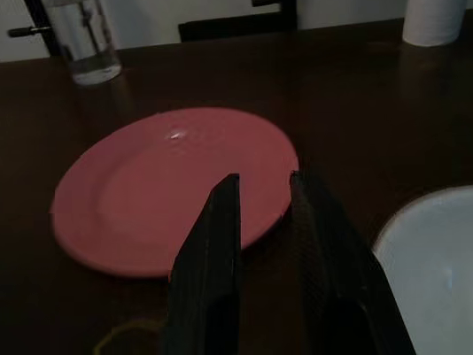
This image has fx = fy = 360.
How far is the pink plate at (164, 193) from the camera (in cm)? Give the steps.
True size ≈ 19.5 cm
Edges: (55, 233), (292, 147)
Size in the image = √((292 − 55)² + (233 − 147)²) = 252 px
Depth = focal length × true size ÷ size in the image = 360 × 19.5 ÷ 252 = 27.9 cm
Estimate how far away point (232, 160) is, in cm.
32.4
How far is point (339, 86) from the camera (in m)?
0.425
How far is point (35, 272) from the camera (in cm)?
25.4
